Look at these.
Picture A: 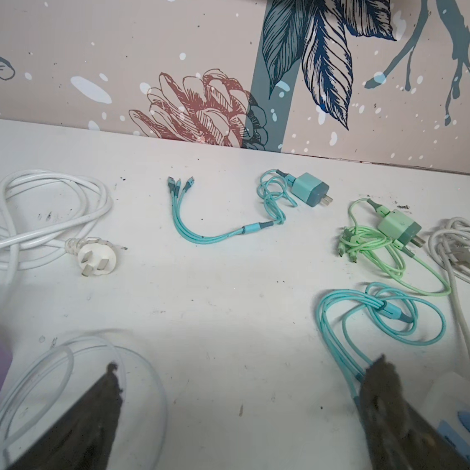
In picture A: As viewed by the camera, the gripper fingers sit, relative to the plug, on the right.
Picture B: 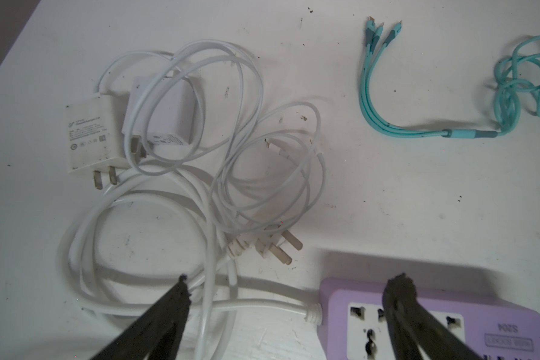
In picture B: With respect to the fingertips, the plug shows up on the left side of the frame.
